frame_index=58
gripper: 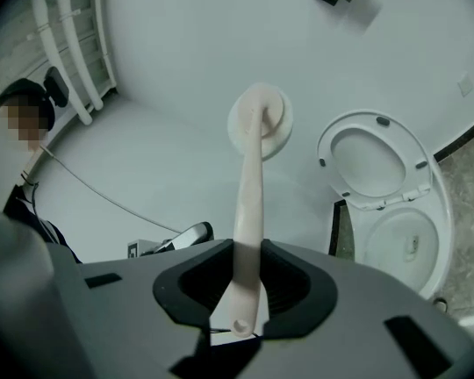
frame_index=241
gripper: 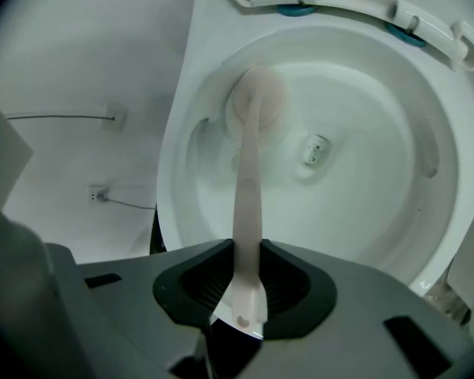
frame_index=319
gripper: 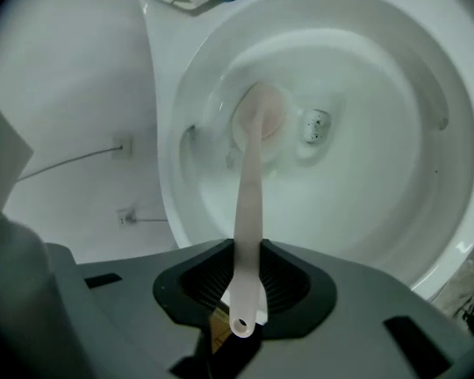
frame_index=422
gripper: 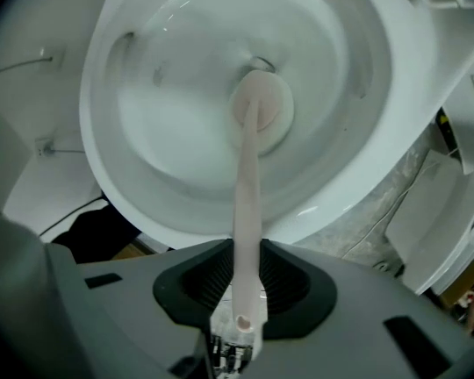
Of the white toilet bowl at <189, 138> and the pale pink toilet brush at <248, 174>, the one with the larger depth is the white toilet bowl.
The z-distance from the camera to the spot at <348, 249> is 61cm.
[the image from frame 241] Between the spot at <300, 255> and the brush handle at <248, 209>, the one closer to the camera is the spot at <300, 255>.
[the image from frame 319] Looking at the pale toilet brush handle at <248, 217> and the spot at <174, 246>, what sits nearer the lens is the pale toilet brush handle at <248, 217>.
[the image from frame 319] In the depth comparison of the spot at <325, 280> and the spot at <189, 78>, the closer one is the spot at <325, 280>.
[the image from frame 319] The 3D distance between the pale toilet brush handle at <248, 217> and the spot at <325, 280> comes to 7cm.
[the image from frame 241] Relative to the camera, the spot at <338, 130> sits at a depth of 20cm.
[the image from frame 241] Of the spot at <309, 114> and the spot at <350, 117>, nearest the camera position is the spot at <350, 117>.
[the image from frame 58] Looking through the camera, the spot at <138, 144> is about 93cm away.
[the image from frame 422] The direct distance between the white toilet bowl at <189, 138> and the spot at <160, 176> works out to 8cm.
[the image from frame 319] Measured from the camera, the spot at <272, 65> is 14cm away.
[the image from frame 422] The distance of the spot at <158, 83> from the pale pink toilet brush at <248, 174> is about 22cm.
